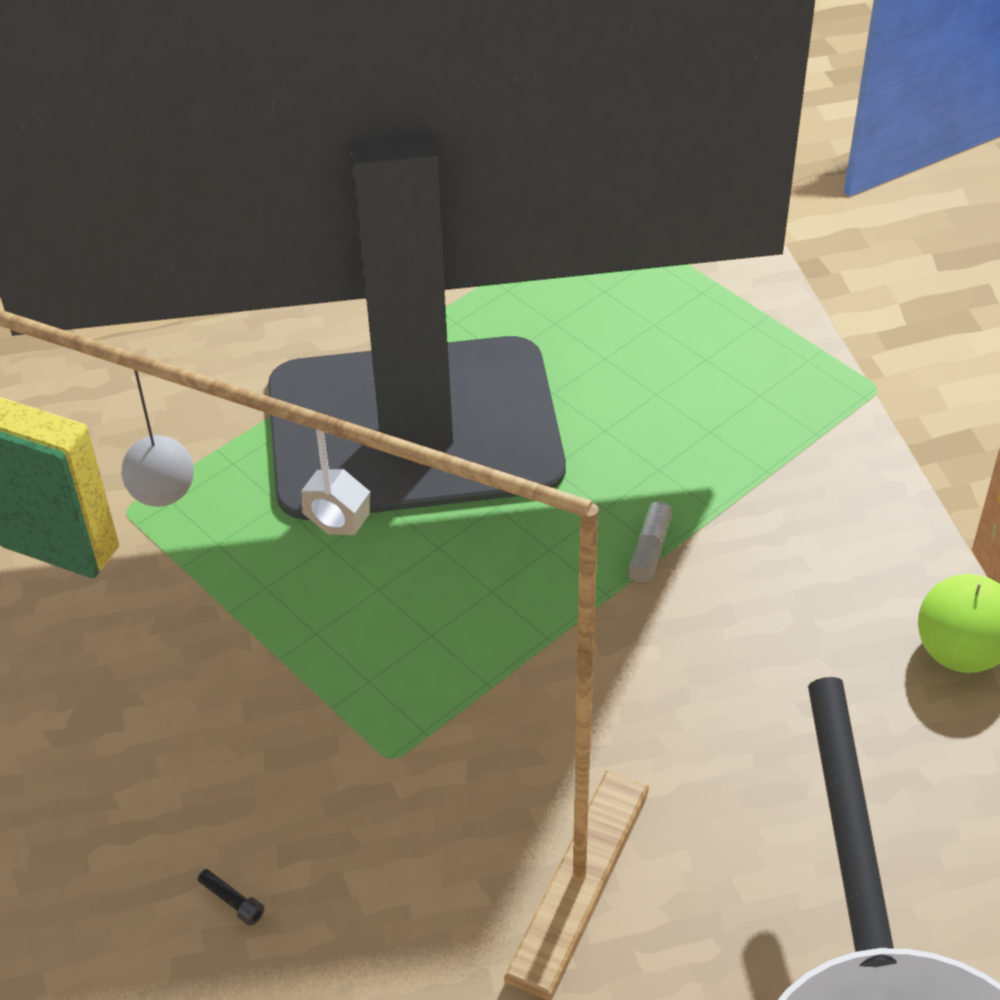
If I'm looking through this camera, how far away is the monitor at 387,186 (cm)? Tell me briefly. Approximately 117.5 cm.
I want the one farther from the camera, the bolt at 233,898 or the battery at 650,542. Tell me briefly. the battery
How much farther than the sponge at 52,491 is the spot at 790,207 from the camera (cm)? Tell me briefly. Roughly 170.7 cm.
